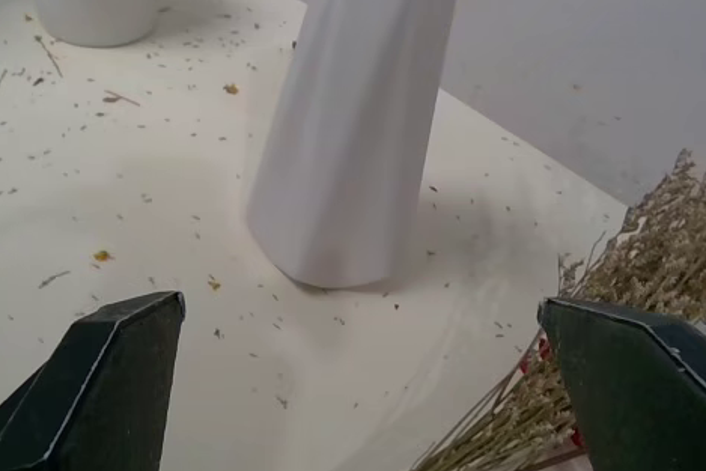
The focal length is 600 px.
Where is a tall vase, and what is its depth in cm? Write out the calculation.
Pixel: (331, 203)
Endpoints: (285, 83), (431, 119)
Span in the image = sqrt((431 - 285)^2 + (119 - 83)^2) = 150 px
Real span ≈ 5.6 cm
Distance = focal length * real span / span in the image = 600 * 5.6 / 150 = 22.4 cm
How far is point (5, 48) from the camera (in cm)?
35.4
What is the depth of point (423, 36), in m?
0.19
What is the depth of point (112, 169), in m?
0.30
